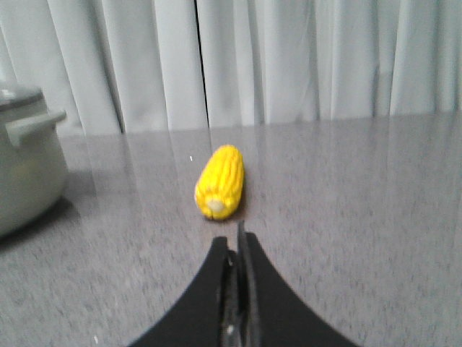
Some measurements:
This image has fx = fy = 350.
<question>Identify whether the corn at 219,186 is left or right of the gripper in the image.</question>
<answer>left</answer>
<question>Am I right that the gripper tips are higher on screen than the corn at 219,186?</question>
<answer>no</answer>
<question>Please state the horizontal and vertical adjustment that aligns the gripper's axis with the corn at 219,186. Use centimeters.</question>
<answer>left 1.5 centimeters, then down 8.5 centimeters</answer>
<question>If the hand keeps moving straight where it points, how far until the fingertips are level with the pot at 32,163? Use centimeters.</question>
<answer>~26.9 centimeters</answer>
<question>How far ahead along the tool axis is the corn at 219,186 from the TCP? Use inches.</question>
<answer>~10.0 inches</answer>
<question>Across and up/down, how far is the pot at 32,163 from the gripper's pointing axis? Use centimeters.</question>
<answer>left 21.9 centimeters, then down 6.5 centimeters</answer>
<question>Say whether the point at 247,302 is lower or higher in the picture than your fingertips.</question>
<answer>lower</answer>
